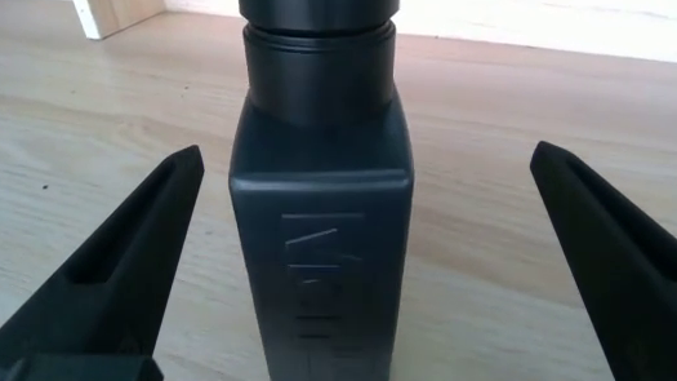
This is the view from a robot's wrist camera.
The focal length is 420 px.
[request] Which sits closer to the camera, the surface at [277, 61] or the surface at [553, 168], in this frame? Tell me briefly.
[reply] Closer: the surface at [277, 61]
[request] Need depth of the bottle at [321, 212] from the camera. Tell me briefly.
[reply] 74 millimetres.
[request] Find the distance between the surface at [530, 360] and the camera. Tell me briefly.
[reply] Around 148 millimetres.
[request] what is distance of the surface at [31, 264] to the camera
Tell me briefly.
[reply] The surface at [31, 264] sits about 186 millimetres away.
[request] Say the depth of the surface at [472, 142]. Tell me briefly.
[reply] Maybe 253 millimetres.
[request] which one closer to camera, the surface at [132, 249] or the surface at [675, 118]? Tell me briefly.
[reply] The surface at [132, 249] sits closer.
